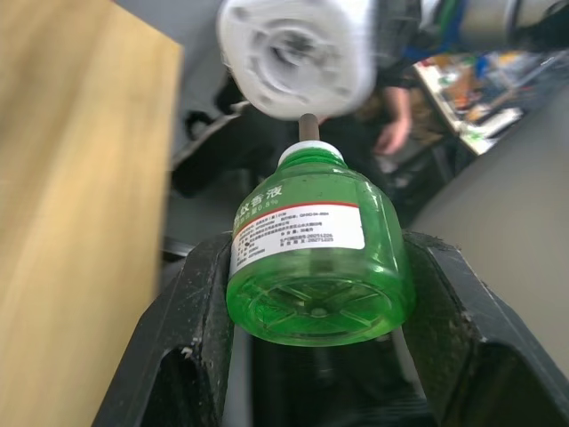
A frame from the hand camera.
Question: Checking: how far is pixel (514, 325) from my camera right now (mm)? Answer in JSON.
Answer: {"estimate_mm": 59}

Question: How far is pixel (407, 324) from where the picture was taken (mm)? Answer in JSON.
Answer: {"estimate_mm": 82}

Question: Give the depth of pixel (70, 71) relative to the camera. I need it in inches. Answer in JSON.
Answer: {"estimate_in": 14.9}

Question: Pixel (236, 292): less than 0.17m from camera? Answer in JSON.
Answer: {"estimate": true}

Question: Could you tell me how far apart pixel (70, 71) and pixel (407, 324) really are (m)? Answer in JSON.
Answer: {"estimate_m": 0.430}

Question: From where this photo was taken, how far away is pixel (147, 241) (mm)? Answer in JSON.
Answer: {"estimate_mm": 326}

